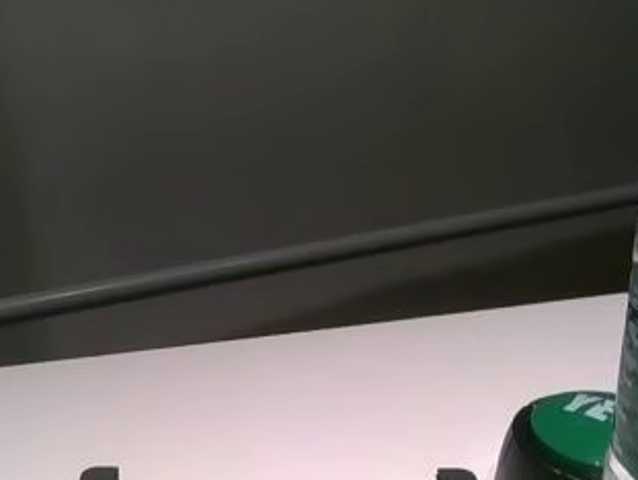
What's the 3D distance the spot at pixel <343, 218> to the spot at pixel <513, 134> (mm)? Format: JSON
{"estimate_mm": 260}
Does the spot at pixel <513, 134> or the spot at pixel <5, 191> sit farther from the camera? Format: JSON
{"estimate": "spot at pixel <513, 134>"}
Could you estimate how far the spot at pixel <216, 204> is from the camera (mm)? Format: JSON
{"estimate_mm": 959}
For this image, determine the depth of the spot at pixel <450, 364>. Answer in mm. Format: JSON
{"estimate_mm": 463}
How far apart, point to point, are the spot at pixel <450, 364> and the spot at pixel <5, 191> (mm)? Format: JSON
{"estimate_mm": 587}
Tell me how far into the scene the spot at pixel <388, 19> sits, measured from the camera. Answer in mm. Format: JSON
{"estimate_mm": 976}
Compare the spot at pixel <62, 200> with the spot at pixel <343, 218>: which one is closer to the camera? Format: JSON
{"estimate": "spot at pixel <62, 200>"}
